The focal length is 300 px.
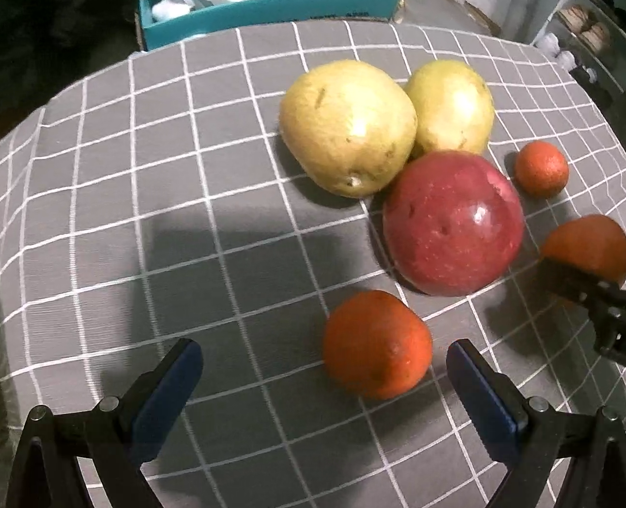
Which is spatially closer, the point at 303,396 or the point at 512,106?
the point at 303,396

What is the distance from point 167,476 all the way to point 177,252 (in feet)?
0.37

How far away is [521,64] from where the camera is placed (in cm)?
22.2

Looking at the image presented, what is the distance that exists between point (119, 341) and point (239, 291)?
66mm

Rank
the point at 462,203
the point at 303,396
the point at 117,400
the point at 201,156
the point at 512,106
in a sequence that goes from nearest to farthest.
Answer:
the point at 117,400 < the point at 462,203 < the point at 303,396 < the point at 201,156 < the point at 512,106

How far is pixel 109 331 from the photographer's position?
0.375 ft

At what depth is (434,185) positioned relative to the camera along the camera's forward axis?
0.365ft

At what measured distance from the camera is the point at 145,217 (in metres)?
0.14

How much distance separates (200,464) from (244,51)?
0.24m

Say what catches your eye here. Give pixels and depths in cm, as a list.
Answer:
- grey checked tablecloth [131,219]: 13.6 cm
- teal box [277,11]: 26.4 cm
- red apple [453,224]: 10.4 cm

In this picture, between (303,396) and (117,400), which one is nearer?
(117,400)

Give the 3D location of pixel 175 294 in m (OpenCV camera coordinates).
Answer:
(-0.066, 0.019, 0.130)

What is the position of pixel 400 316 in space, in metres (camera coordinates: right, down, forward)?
(0.033, 0.023, 0.106)

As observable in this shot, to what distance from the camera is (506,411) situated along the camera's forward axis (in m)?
0.06

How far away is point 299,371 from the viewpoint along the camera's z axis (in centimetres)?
13.0

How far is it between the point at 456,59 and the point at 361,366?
0.874ft

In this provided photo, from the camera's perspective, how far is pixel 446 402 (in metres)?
0.13

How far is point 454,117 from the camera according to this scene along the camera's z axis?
13.1 centimetres
